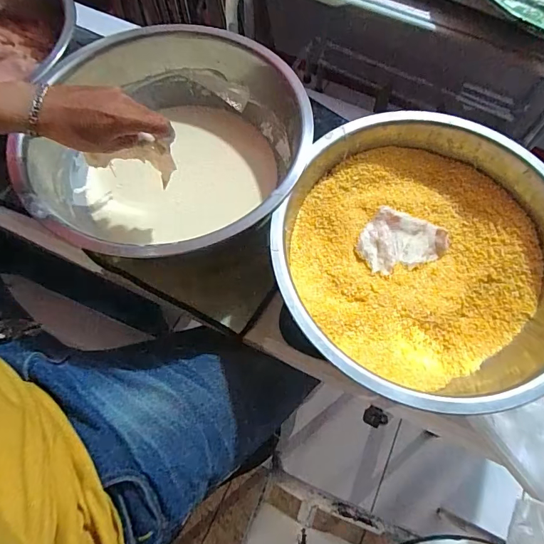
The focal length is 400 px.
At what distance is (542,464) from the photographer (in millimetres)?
438

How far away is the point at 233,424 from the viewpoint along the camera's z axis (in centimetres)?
49.5

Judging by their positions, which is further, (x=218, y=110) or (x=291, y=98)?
(x=218, y=110)

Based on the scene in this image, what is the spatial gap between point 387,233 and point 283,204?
0.499ft

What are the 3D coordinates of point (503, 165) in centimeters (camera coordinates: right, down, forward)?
(30.6, -14.1, 49.5)

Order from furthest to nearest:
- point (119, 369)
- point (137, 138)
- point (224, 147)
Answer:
point (224, 147)
point (119, 369)
point (137, 138)

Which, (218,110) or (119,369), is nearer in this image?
(119,369)

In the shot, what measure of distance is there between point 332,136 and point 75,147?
0.297 meters

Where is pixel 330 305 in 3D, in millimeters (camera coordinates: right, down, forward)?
(71, 37, 472)

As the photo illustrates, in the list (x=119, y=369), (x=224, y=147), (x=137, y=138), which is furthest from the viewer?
(x=224, y=147)

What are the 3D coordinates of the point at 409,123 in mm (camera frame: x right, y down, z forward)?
(185, -199, 506)

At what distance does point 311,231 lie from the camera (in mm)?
516

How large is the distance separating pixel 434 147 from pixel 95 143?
0.428 m

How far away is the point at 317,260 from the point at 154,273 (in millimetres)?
220

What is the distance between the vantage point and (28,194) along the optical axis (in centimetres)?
46.3

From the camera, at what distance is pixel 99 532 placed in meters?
0.395

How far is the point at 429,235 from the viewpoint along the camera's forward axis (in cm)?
51.8

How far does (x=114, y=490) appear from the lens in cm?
41.2

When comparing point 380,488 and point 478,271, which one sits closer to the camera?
point 478,271

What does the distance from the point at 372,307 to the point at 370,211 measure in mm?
135

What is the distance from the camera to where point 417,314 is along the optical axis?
0.480 metres

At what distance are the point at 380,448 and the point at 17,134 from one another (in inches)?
36.08

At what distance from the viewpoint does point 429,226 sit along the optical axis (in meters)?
0.518
